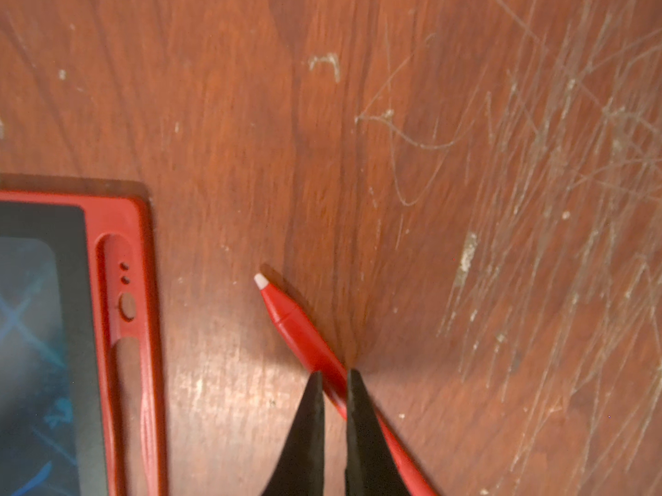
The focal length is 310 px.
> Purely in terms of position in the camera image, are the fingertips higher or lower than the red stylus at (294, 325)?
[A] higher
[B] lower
[B]
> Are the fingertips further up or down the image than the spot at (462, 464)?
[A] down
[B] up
[B]
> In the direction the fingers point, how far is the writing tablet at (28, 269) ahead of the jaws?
1.0 cm
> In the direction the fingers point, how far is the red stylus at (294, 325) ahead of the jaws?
0.8 cm
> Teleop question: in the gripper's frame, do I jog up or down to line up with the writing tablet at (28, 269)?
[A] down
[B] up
[B]
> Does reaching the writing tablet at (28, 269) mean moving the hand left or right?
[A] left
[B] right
[A]
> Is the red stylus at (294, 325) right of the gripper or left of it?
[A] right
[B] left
[B]
